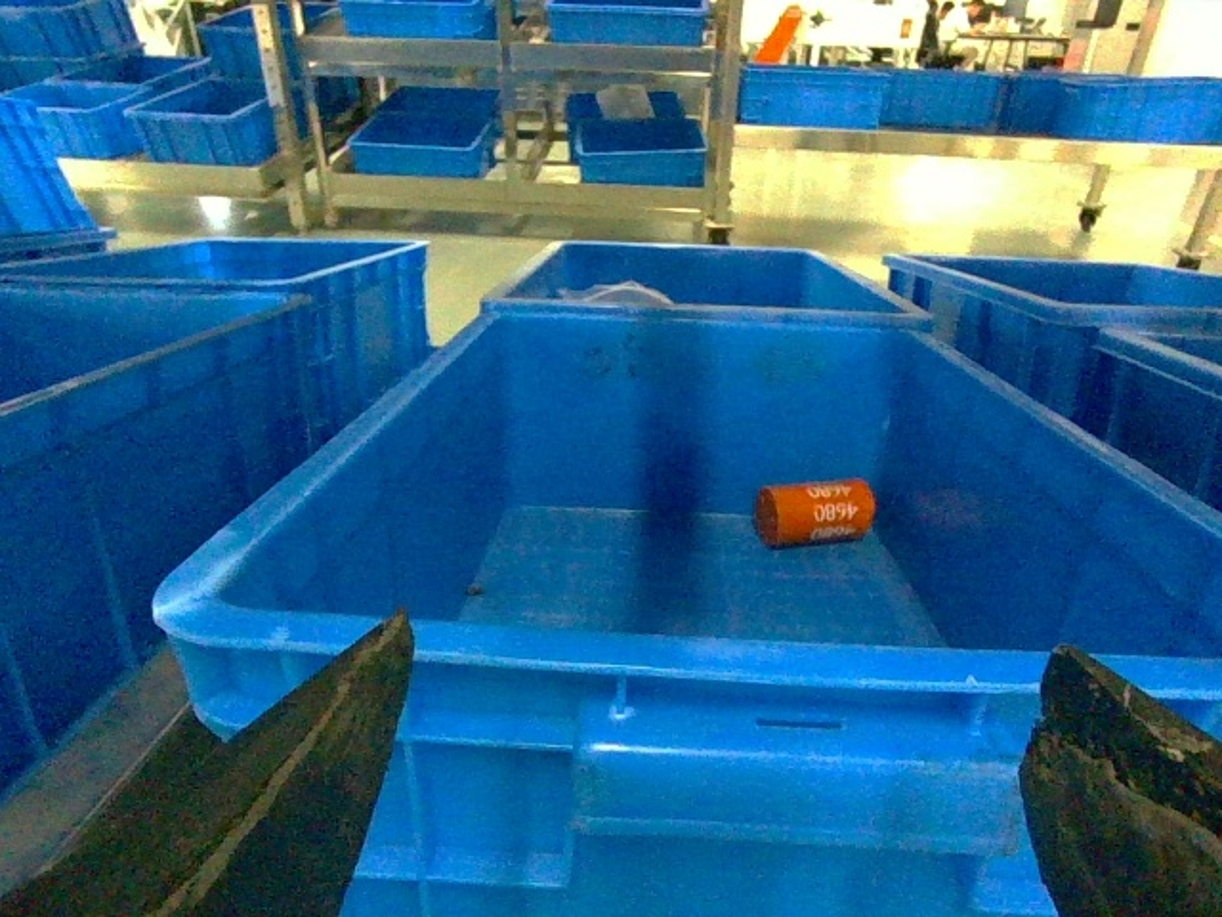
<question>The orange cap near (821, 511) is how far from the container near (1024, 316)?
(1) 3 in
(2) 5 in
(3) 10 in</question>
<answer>3</answer>
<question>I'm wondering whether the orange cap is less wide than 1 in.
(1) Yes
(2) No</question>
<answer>2</answer>
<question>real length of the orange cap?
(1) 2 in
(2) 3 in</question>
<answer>2</answer>
